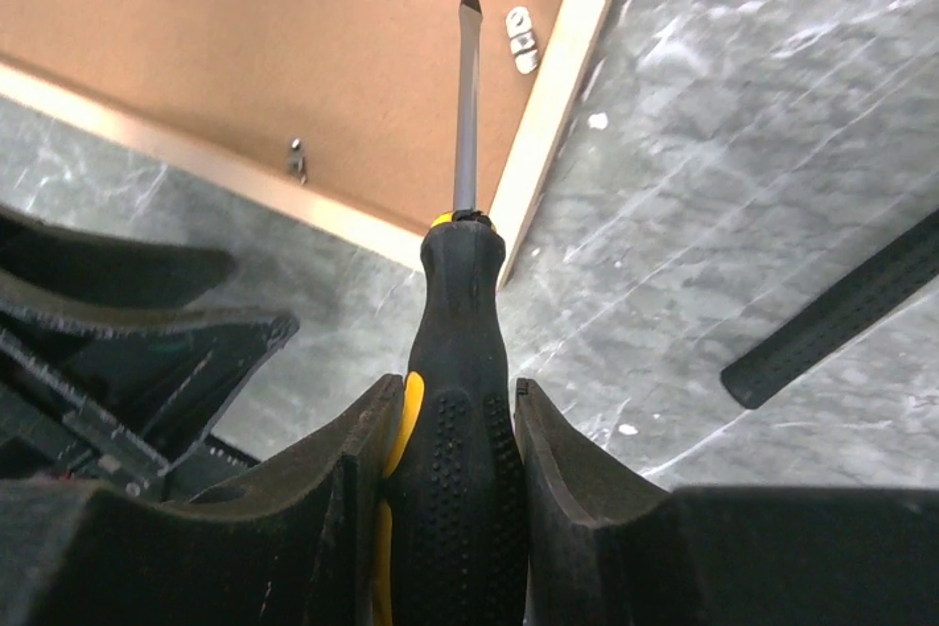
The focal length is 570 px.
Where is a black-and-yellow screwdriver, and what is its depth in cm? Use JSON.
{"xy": [453, 527], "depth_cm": 9.6}
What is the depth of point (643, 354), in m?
0.261
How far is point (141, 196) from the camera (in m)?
0.305
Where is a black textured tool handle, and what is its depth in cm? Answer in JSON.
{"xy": [921, 254], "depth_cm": 20.5}
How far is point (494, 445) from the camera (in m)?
0.106
